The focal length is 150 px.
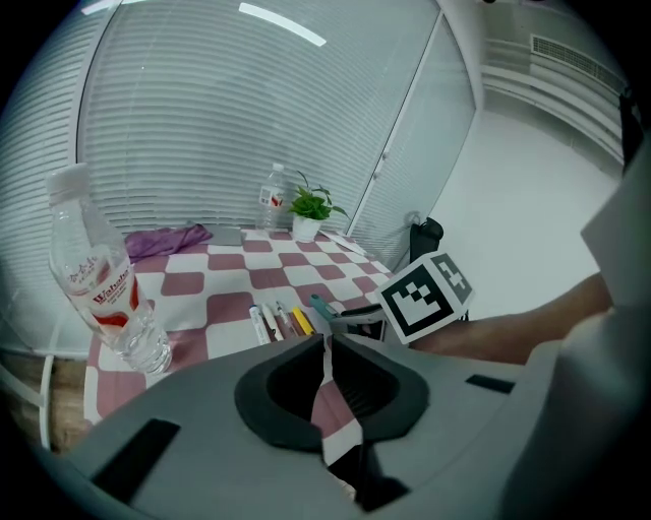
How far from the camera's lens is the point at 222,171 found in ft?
1.22

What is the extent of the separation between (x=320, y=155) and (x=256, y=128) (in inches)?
9.80

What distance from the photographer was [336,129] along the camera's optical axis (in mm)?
472

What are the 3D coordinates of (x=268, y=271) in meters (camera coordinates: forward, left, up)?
(0.354, 0.139, -0.029)

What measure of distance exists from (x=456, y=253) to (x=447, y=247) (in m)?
0.12

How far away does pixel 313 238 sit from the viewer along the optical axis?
558 mm

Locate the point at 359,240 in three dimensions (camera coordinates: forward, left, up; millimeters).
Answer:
(982, -220, 126)

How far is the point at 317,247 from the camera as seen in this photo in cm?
54.7

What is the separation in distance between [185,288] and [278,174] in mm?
372

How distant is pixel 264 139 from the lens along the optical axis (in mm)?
385

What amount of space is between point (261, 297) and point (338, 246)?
0.40 metres

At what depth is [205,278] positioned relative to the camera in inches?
10.44

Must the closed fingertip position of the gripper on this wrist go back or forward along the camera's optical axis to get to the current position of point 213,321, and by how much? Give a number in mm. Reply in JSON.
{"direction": "forward", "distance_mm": 95}

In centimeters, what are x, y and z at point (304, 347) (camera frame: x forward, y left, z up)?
(8.0, 1.2, -5.1)

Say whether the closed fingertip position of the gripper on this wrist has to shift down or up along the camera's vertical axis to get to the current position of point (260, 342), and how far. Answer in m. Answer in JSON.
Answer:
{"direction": "down", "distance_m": 0.071}

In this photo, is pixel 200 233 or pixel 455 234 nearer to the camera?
pixel 200 233

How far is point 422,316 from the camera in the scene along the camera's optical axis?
120 millimetres

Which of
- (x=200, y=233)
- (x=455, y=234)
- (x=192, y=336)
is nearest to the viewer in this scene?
(x=192, y=336)

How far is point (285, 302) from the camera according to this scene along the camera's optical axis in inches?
11.69

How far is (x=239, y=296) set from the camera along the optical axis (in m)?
0.27

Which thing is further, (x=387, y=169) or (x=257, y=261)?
(x=387, y=169)

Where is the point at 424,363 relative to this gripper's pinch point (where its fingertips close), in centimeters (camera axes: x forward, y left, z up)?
(-5.4, -3.8, 0.5)

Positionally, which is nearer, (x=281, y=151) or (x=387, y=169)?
(x=281, y=151)

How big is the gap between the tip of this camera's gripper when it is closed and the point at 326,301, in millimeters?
232

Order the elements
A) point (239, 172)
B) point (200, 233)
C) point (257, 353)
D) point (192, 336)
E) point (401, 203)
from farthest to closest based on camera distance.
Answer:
1. point (401, 203)
2. point (239, 172)
3. point (200, 233)
4. point (192, 336)
5. point (257, 353)

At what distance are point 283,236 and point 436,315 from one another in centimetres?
50.4

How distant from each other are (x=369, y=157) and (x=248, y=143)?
1.725 ft
